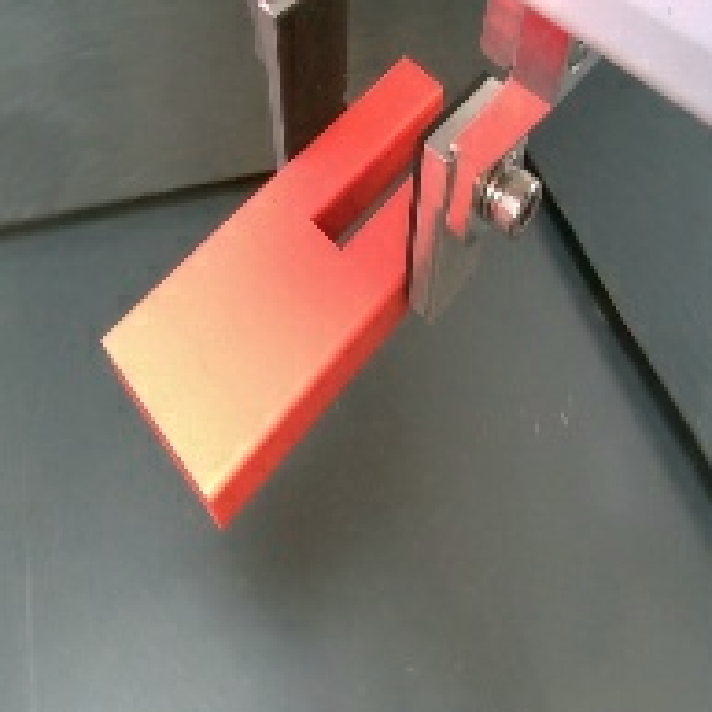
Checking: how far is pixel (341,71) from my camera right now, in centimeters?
14 cm
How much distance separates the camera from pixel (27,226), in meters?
0.26 m
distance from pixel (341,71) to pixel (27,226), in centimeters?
19 cm
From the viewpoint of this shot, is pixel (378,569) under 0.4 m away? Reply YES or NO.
YES
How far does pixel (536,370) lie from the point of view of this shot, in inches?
10 in
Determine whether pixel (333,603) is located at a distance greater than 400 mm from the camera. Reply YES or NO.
NO
